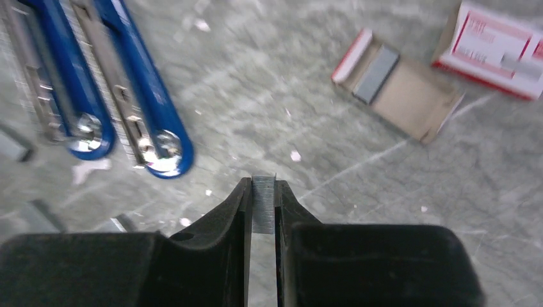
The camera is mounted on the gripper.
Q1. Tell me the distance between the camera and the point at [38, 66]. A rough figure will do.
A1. It's 0.18 metres away.

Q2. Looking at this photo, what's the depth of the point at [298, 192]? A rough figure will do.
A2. 0.20 metres from the camera.

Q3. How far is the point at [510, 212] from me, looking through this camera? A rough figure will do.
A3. It's roughly 0.19 metres from the lens.

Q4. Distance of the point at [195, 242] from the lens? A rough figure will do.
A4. Around 0.07 metres.

